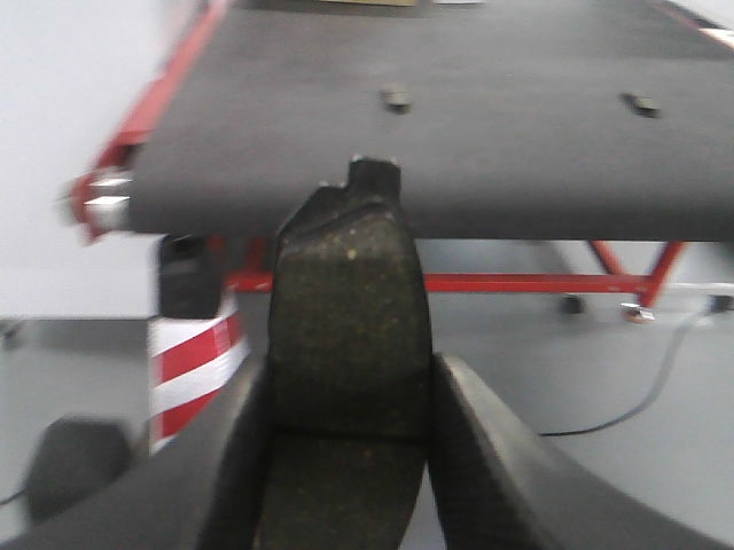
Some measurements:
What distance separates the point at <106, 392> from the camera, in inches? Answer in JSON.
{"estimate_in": 56.0}
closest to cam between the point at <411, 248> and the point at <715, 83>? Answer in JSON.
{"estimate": "point at <411, 248>"}
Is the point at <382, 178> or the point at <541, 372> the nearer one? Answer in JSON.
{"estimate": "point at <382, 178>"}
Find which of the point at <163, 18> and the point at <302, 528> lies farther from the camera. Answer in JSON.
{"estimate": "point at <163, 18>"}
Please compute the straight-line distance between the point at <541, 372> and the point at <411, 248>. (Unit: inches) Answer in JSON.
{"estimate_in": 61.3}
